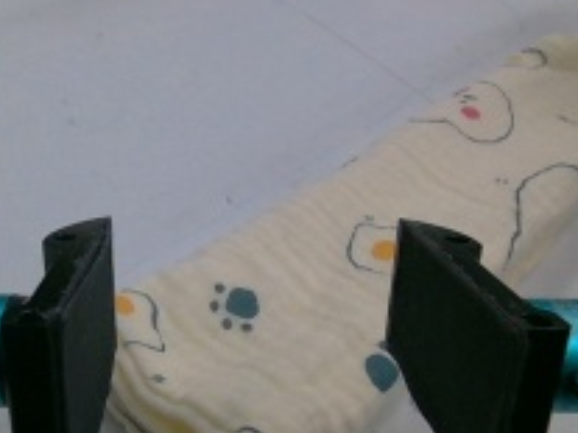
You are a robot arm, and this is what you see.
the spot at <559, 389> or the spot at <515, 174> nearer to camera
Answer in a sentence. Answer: In the depth comparison of the spot at <559, 389> and the spot at <515, 174>, the closer one is the spot at <559, 389>.
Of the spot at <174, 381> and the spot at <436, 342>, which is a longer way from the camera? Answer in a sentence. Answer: Checking the spot at <174, 381> against the spot at <436, 342>, the farther from the camera turns out to be the spot at <174, 381>.
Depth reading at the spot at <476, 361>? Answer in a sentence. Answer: Relative to the camera, the spot at <476, 361> sits at a depth of 8.3 centimetres.
